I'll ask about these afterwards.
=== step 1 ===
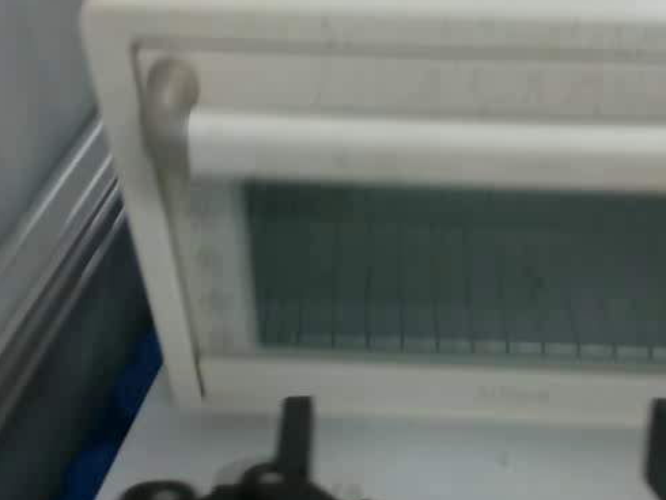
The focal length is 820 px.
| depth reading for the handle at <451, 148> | 12.8 inches |
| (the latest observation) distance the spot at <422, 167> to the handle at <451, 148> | 0.5 inches |
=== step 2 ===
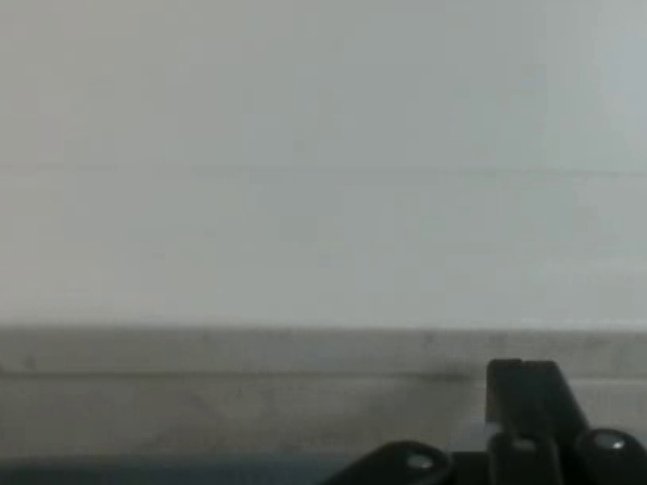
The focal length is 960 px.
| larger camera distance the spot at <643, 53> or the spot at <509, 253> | the spot at <643, 53> |
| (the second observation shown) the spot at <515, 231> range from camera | 8.4 inches |
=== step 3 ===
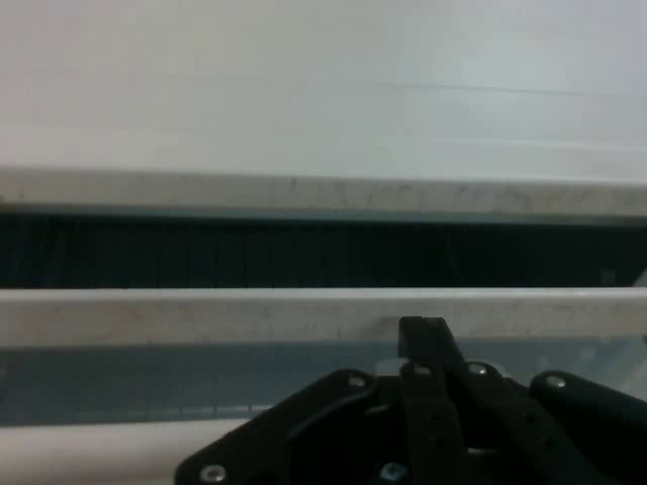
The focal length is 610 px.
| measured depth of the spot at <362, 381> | 5.3 inches |
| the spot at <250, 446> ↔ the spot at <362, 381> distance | 1.3 inches |
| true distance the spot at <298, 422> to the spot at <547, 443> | 1.8 inches |
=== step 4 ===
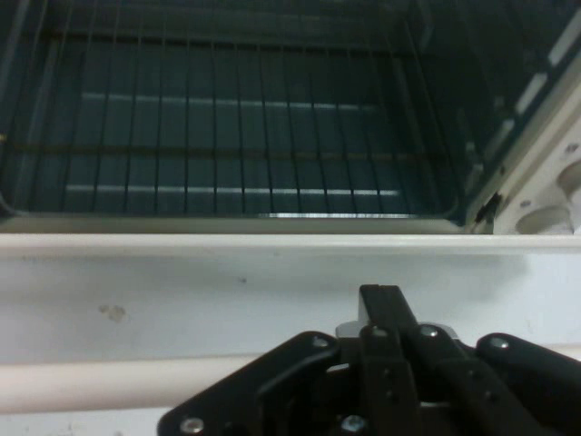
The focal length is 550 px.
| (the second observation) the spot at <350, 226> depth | 8.3 inches |
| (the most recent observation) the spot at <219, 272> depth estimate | 18.5 inches |
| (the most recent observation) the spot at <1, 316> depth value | 16.8 inches |
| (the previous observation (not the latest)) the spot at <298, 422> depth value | 4.6 inches |
